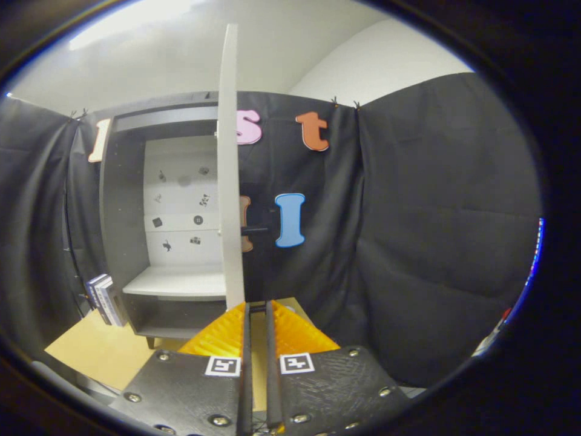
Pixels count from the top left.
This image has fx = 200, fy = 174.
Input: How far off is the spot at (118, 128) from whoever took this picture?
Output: 0.373 metres from the camera.
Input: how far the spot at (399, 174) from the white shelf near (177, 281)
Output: Estimated: 1.120 metres.
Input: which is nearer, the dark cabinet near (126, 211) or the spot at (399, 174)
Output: The dark cabinet near (126, 211) sits closer.
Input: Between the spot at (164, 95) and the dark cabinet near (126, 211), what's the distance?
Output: Estimated: 0.866 metres.
